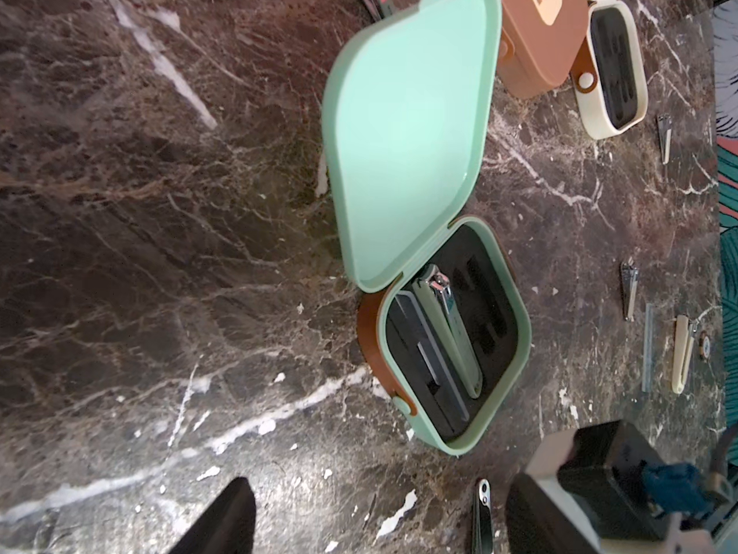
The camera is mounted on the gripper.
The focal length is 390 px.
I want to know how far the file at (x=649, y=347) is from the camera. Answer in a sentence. It's 42.1 centimetres away.
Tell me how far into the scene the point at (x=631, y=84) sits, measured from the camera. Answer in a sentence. The depth is 38.9 centimetres.
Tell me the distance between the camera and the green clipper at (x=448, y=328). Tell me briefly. Somewhere near 22.1 centimetres.
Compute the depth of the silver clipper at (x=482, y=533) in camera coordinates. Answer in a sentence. That's 25.8 centimetres.
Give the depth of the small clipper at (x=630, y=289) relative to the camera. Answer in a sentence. It's 38.7 centimetres away.
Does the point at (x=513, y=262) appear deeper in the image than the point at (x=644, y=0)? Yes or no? no
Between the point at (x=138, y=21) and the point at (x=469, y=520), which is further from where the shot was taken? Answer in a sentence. The point at (x=469, y=520) is more distant.
